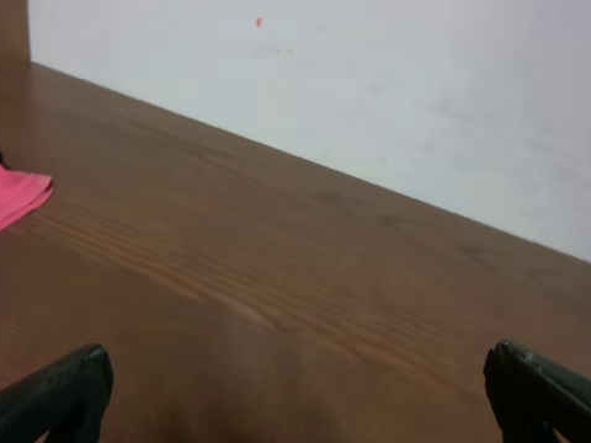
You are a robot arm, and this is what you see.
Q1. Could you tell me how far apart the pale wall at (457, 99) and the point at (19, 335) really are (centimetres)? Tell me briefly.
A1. About 54.4 cm, straight-line.

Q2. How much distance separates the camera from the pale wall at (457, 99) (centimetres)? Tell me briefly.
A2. 53.9 cm or so.

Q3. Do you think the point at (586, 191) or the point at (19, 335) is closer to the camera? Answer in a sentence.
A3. I'd say the point at (19, 335).

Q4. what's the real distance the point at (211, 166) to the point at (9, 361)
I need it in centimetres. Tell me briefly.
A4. roughly 32.5 cm

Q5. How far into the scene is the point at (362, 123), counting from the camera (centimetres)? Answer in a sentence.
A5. The camera is 58.1 cm from the point at (362, 123).

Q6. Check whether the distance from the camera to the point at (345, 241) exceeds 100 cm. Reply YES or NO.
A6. NO

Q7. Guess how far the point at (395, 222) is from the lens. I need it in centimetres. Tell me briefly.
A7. About 53.9 cm.

